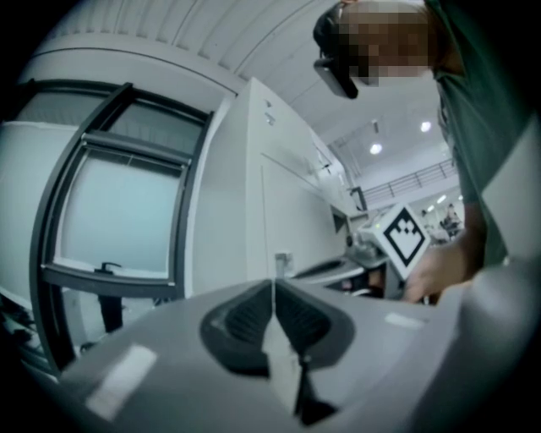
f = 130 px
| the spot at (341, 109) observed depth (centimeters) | 124.2 |
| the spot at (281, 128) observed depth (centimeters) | 33.1 |
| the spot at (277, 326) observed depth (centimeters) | 14.1 |
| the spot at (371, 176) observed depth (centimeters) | 537.7 |
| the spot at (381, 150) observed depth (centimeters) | 449.1 |
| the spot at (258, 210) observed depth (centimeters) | 18.3 |
